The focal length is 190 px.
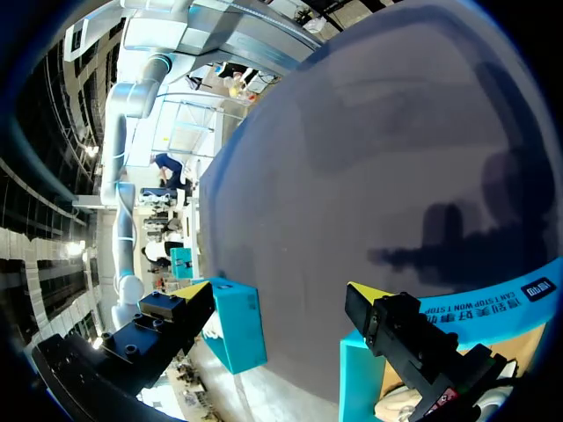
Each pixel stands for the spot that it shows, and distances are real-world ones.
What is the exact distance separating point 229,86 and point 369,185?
2666 millimetres

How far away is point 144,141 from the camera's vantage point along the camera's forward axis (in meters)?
1.556

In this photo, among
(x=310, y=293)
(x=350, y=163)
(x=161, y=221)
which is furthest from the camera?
(x=161, y=221)

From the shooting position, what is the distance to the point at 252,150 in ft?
2.027

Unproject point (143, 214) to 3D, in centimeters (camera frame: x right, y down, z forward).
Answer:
(-487.9, -4.5, 537.1)

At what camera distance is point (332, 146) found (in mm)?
354

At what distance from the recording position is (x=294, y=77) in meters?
0.451

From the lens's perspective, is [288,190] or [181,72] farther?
[181,72]

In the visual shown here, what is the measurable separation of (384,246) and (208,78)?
3.334m

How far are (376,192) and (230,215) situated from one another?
0.574m

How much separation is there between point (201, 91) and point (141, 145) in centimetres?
183.8

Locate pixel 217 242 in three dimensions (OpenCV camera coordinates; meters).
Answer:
(-0.297, 0.128, 0.846)

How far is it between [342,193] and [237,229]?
445mm

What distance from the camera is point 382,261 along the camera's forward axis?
0.269 m

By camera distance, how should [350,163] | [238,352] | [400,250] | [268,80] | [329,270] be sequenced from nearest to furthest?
[400,250] → [350,163] → [329,270] → [238,352] → [268,80]

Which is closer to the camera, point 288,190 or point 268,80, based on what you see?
point 288,190

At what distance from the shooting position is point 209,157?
289.5cm

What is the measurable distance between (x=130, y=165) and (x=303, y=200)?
7.026 ft

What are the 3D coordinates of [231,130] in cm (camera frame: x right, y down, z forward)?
(-79.2, -139.0, 275.8)

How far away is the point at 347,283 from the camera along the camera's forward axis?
31.8 cm

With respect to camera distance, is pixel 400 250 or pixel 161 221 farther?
pixel 161 221

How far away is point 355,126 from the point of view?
309 millimetres

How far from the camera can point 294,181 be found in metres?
0.444
